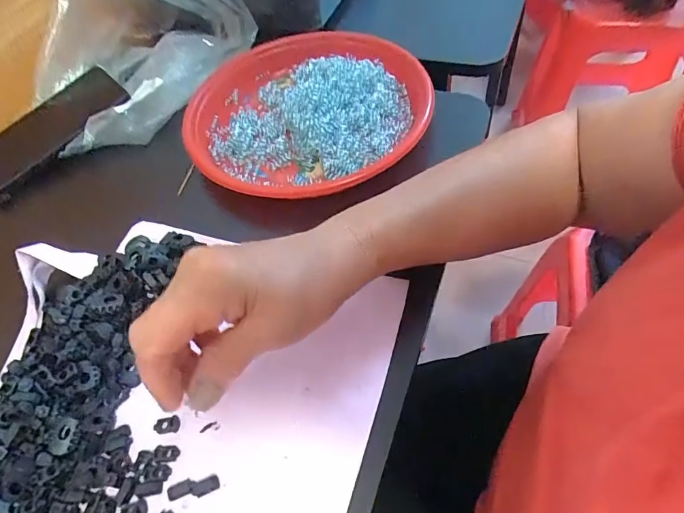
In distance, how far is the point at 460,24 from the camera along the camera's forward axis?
0.789 meters

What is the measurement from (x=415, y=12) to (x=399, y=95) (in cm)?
37.3

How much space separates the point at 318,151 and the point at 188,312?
23.7 cm

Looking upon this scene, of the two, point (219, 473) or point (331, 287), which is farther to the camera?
point (219, 473)

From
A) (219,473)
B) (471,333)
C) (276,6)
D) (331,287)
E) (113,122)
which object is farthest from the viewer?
(471,333)

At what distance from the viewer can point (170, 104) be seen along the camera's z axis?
18.56 inches

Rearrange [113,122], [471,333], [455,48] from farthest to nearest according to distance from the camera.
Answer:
[471,333], [455,48], [113,122]

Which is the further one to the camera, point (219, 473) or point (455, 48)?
point (455, 48)

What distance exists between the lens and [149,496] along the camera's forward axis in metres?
0.263

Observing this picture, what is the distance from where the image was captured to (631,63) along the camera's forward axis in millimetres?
1285

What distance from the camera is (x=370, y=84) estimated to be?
428 millimetres

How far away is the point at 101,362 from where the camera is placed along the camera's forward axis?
0.998 feet

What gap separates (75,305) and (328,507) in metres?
0.226

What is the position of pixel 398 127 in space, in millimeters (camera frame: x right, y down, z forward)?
(54, -124, 420)

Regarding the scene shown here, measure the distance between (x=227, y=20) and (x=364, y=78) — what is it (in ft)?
0.665

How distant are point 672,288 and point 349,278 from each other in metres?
0.168

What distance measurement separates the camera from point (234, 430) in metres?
0.280

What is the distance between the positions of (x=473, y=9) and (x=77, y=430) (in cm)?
79.7

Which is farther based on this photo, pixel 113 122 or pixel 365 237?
pixel 113 122

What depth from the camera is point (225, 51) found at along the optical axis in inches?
20.53

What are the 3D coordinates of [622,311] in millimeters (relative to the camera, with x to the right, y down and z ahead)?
(159, 31, 248)

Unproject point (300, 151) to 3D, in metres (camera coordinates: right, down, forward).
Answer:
(-0.039, -0.098, 0.410)

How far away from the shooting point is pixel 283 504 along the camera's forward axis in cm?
25.5
